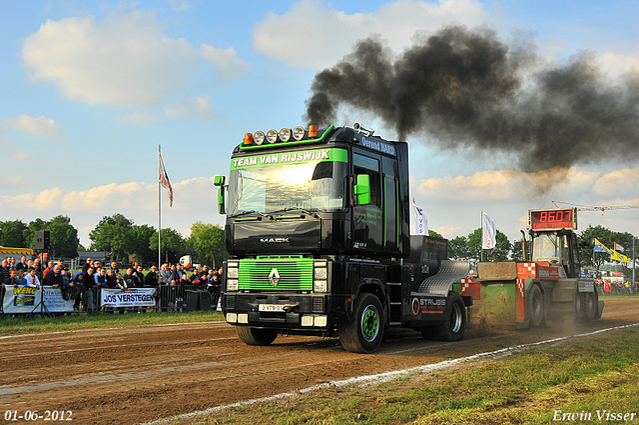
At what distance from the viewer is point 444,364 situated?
8969mm

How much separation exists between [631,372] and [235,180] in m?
6.66

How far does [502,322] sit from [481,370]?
24.0ft

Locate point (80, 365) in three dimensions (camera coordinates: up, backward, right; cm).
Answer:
(-215, -839, -336)

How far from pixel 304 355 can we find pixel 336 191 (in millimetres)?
2753

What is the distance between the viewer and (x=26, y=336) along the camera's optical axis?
12711mm

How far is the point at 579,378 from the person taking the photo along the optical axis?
759cm

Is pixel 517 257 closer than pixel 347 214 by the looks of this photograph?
No

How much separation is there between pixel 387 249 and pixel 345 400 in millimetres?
4504

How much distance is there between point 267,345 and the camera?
11102 mm

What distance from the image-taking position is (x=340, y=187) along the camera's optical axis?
9.44m

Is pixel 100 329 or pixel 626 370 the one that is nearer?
pixel 626 370

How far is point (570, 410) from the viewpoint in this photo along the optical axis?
5.79 metres

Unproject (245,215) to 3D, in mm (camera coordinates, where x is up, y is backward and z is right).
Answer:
(-50, -10000, -1246)

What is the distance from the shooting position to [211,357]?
9305 mm

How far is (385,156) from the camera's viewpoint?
10.7 m

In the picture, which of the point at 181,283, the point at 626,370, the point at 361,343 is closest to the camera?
the point at 626,370

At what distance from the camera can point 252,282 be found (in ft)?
32.6

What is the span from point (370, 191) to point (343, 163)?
2.62 feet

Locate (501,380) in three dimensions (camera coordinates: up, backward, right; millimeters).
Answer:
(-2092, -7441, 2272)

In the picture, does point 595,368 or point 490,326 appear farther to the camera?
point 490,326

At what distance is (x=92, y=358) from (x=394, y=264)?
5.24m

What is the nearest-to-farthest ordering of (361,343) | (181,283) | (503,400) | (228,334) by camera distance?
(503,400), (361,343), (228,334), (181,283)
